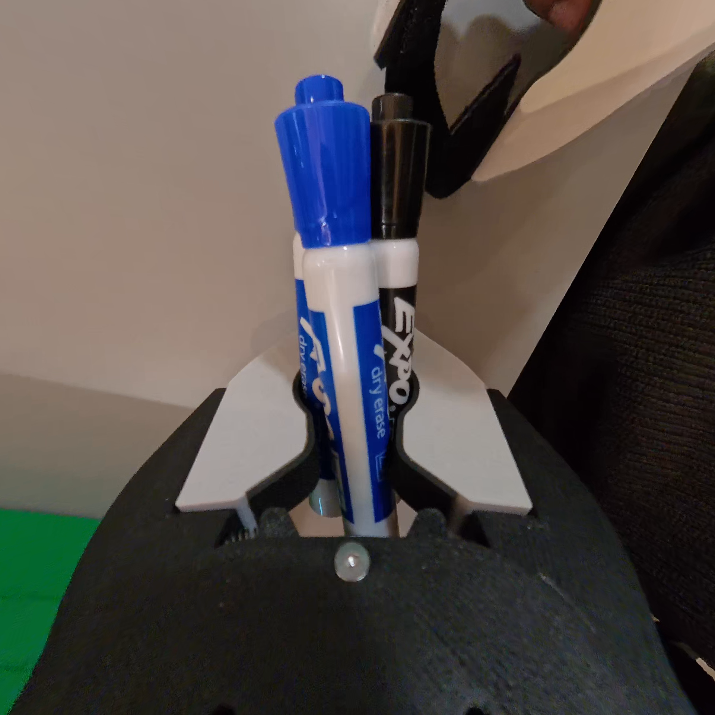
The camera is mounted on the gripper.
Q1. Kindly provide the distance between the surface at (185, 135) and the surface at (702, 176).
A1. Around 29.8 centimeters.

Q2. What is the depth value of the surface at (304, 473)?
A2. Around 7.3 centimeters.

Q3. Checking: how far is the surface at (570, 420) from my camera right now?
A3. Around 22.2 centimeters.

Q4. Using depth, how far is the surface at (592, 507) from the surface at (244, 19)?
A4. Around 21.1 centimeters.

Q5. Figure out the depth difference between the surface at (513, 280) and the closer surface at (244, 19)
A5. Around 4.9 centimeters.

